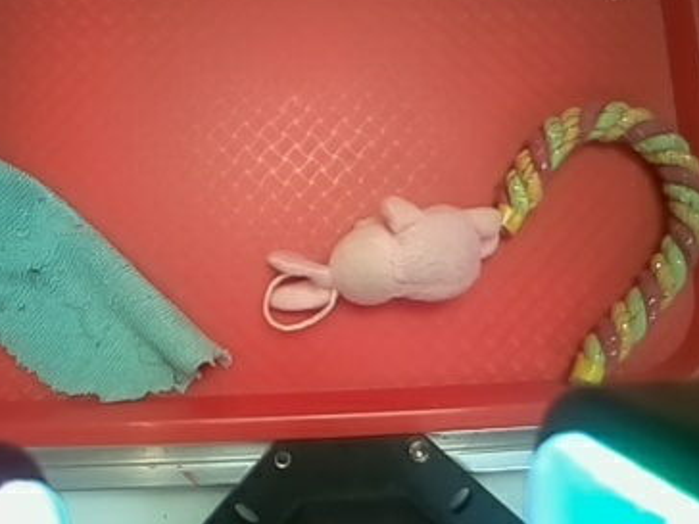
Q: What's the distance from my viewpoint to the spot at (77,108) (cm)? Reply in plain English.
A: About 29 centimeters from the camera.
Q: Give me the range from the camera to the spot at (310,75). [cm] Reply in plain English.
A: Roughly 30 centimeters from the viewpoint.
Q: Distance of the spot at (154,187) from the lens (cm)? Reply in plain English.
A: Roughly 29 centimeters from the viewpoint.
